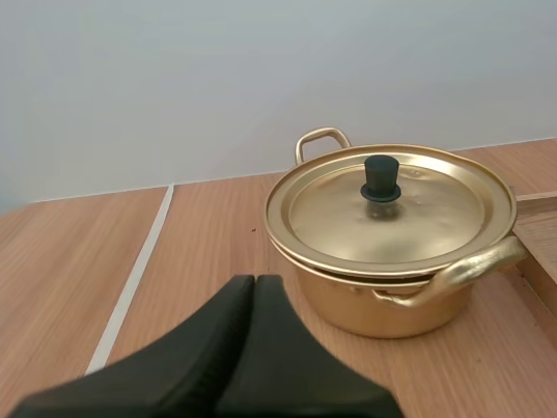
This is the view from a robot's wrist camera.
Query: What's the camera depth reading for the pot at (354, 307) (meters)?
Result: ~0.254 m
Query: What's the camera depth reading for pixel (297, 119) (meters)?
Result: ~0.465 m
Query: What's the camera depth reading for pixel (366, 162) (meters)?
Result: ~0.273 m
Query: What's the camera depth reading for pixel (37, 159) (meters)?
Result: ~0.493 m
Query: What's the camera depth reading for pixel (370, 241) (meters)?
Result: ~0.247 m
Query: What's the camera depth reading for pixel (174, 43) (meters)?
Result: ~0.419 m
Query: What's farther from the viewpoint: pixel (56, 222) or pixel (7, 3)?
Result: pixel (56, 222)
